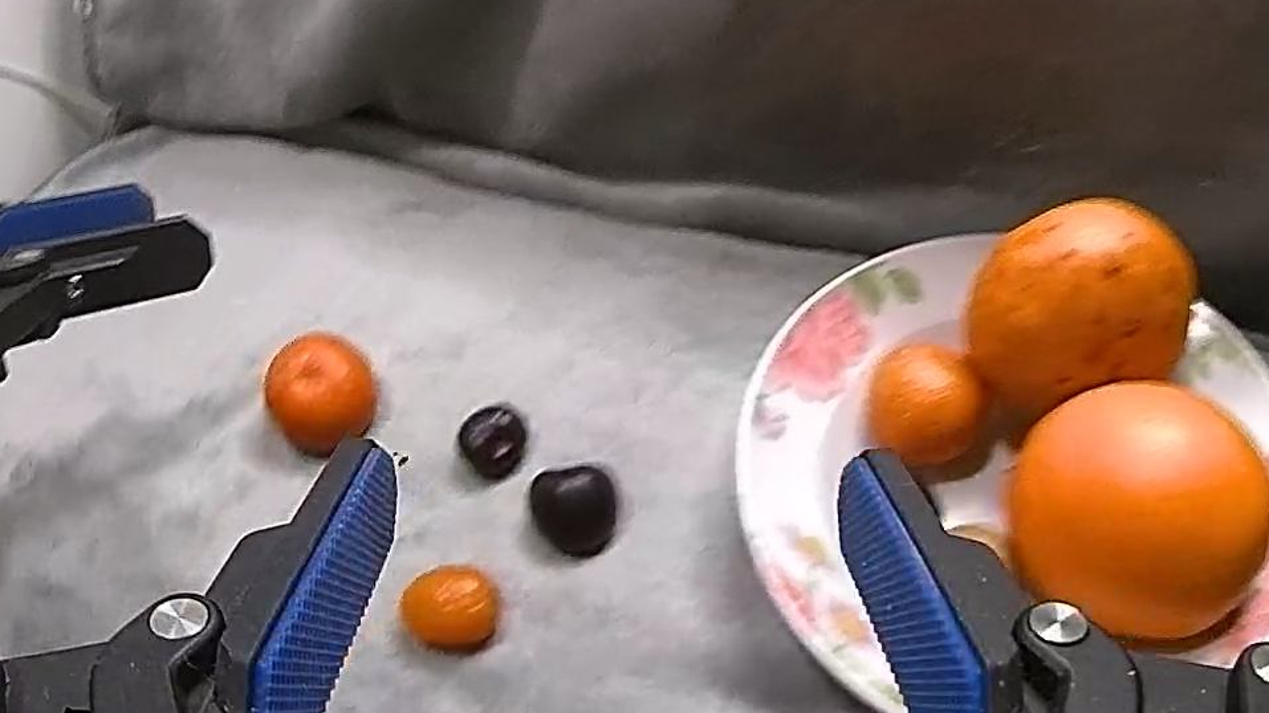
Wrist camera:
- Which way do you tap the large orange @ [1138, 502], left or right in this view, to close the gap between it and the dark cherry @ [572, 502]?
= left
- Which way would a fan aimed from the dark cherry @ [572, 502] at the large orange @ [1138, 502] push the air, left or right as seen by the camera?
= right
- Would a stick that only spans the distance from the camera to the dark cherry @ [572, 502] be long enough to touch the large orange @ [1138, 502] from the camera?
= yes
